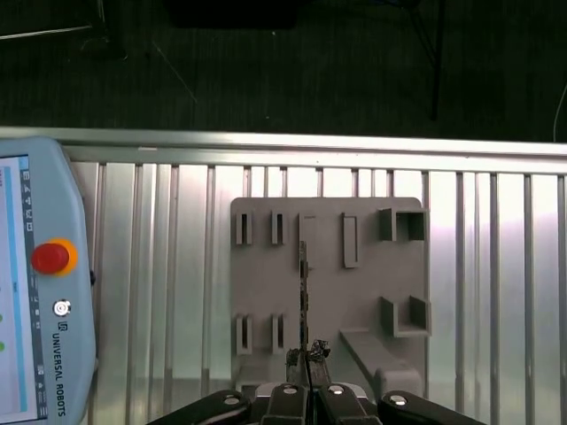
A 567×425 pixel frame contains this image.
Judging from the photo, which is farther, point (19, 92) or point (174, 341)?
point (19, 92)

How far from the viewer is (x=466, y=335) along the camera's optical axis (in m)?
0.382

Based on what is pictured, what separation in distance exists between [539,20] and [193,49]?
4.014 feet

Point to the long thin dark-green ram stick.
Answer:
(303, 283)

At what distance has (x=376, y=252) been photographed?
37.8 centimetres

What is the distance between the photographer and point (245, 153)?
1.264ft

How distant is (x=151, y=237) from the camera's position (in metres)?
0.376

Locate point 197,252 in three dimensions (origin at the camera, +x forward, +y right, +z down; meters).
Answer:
(0.377, -0.093, 0.039)

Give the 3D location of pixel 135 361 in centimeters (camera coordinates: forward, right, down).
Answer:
(37.1, -15.7, 15.5)

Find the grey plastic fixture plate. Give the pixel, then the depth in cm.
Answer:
[364,293], 37.5 cm

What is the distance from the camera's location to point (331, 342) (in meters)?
0.373

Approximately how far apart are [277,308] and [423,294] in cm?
15.9

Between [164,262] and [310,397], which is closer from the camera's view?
[310,397]

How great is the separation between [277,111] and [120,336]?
95.9 centimetres

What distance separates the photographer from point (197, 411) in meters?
0.098

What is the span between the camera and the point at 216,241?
0.378m

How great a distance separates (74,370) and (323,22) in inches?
48.97

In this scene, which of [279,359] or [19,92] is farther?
[19,92]

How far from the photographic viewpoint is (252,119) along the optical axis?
1.182m
